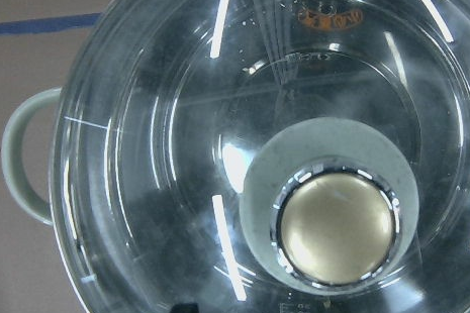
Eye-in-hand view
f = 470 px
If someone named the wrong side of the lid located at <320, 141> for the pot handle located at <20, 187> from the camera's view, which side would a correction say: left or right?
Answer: Left.
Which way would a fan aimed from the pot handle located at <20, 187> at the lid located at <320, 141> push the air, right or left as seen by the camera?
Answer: Right.
